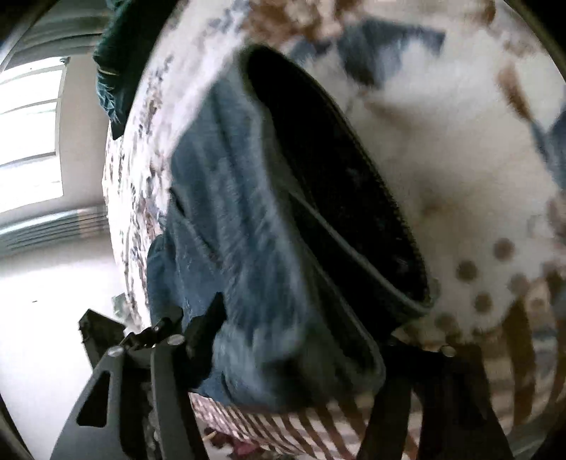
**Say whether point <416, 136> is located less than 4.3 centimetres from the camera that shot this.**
no

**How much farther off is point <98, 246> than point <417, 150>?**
approx. 183.9 centimetres

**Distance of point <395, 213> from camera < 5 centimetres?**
no

